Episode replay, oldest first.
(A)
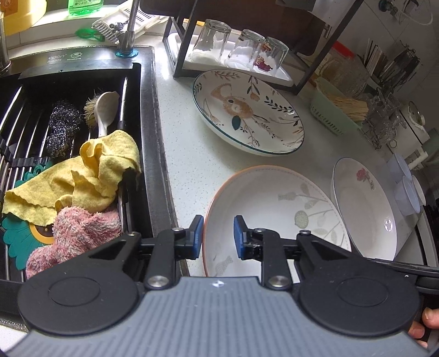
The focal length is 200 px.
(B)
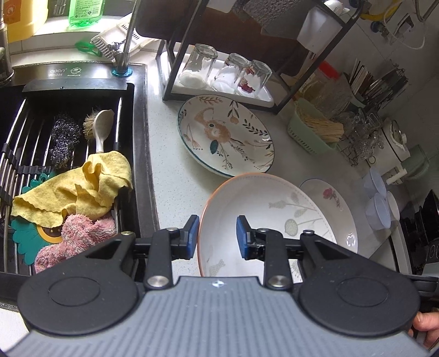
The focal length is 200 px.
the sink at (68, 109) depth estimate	12.2 inches
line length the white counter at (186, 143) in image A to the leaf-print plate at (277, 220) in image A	5.6 inches
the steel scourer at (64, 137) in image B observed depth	11.5 inches
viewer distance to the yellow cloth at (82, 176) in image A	8.1 inches
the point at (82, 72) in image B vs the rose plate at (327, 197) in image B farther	The rose plate at (327, 197) in image B
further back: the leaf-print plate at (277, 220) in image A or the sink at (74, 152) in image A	The sink
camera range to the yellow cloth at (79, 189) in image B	10.0 inches
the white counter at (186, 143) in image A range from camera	9.9 inches
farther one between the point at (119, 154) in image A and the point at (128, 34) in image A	The point at (128, 34) in image A
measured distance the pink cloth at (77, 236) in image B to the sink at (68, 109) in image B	10.1 inches
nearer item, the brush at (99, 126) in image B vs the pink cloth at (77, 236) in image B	The pink cloth
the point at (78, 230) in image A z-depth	6.4 inches
